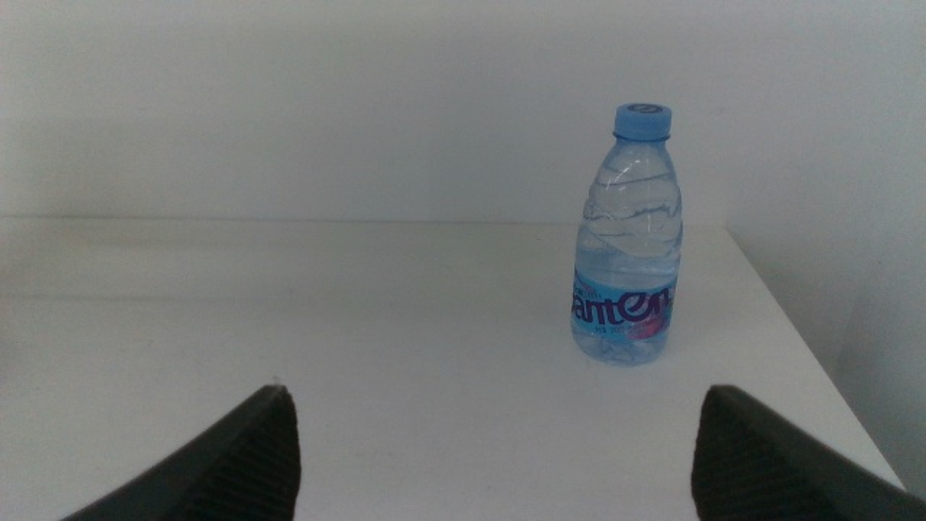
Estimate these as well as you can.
which is wider irl, the bottle or the blue cap seen at (x=644, y=117)?
The bottle

For the bottle to reach the blue cap seen at (x=644, y=117), which vertical direction in the image does it need to move?
Up

Left or right: in which direction does the blue cap seen at (x=644, y=117) need to move to be horizontally centred, with the camera kept still?
Left

With the gripper camera fixed, should the bottle be shifted right or left to centre it horizontally?
Left

